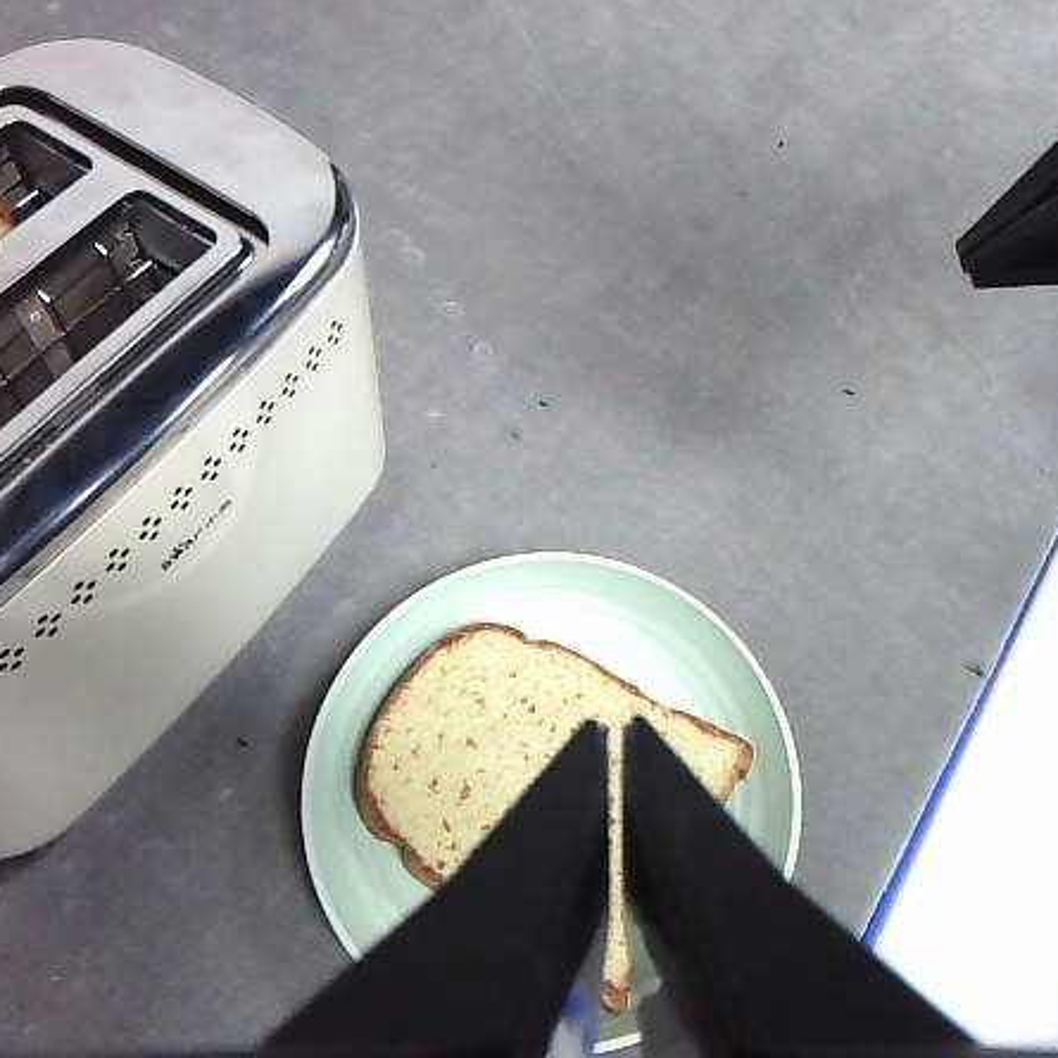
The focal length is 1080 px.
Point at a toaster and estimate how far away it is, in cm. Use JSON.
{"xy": [89, 488], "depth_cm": 30.9}
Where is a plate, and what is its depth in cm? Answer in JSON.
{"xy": [624, 616], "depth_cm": 50.4}
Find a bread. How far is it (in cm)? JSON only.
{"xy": [490, 700], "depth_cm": 45.9}
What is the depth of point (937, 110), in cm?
72.2
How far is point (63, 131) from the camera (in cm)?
37.0
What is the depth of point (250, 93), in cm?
65.1
